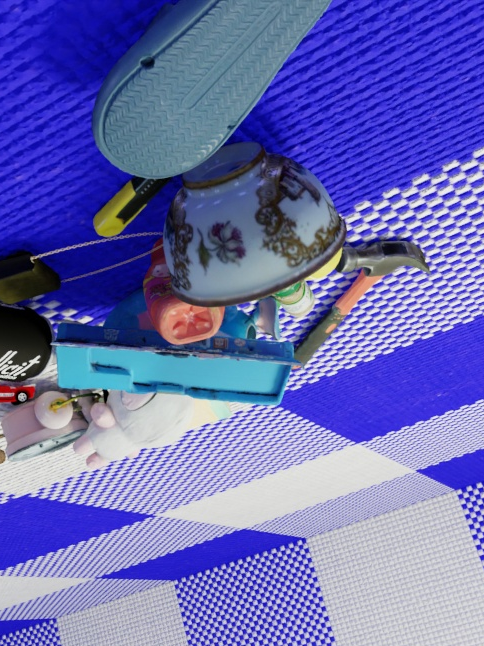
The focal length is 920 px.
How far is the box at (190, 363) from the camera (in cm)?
93.0
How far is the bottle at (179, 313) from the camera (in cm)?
86.5
